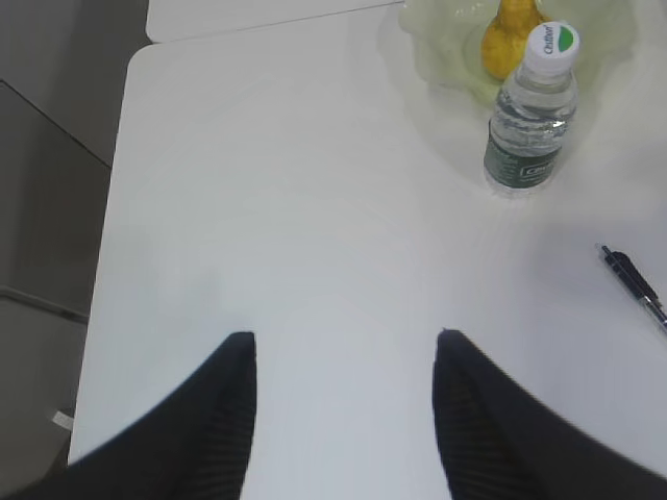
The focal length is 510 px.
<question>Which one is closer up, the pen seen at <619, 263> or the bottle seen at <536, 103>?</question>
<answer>The bottle</answer>
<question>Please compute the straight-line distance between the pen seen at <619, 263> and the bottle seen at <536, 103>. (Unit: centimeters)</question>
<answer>16.6 cm</answer>
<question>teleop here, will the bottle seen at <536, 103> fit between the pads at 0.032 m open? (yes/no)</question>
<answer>No</answer>
